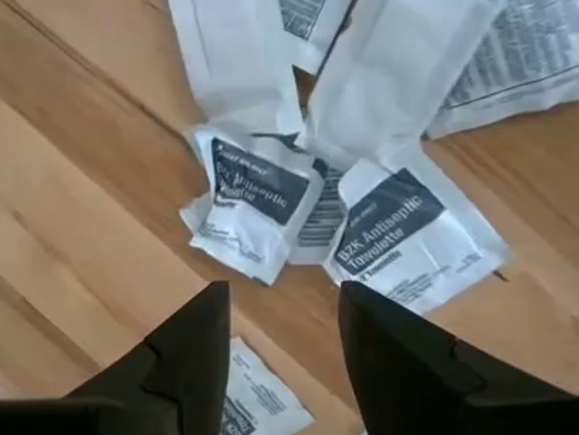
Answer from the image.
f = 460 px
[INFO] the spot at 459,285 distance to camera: 149 mm
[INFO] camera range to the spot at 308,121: 141 mm
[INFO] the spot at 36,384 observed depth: 243 mm
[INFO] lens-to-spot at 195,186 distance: 169 mm
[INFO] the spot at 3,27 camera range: 165 mm
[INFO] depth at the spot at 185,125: 160 mm
